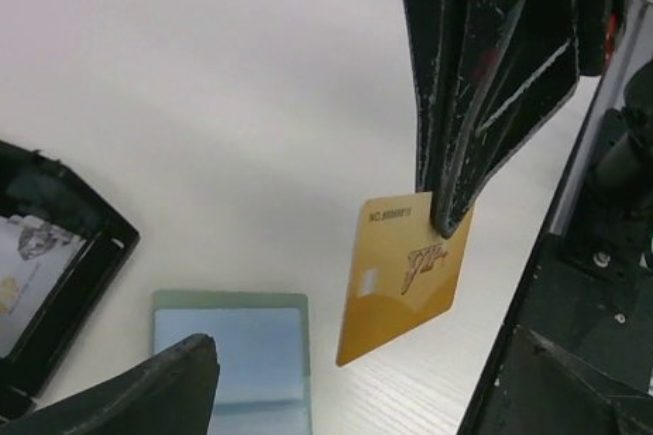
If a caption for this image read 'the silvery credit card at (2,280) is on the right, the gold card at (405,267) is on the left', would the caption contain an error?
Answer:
yes
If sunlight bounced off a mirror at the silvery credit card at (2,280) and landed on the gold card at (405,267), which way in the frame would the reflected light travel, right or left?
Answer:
right
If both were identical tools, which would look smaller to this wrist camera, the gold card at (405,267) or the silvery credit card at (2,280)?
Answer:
the silvery credit card
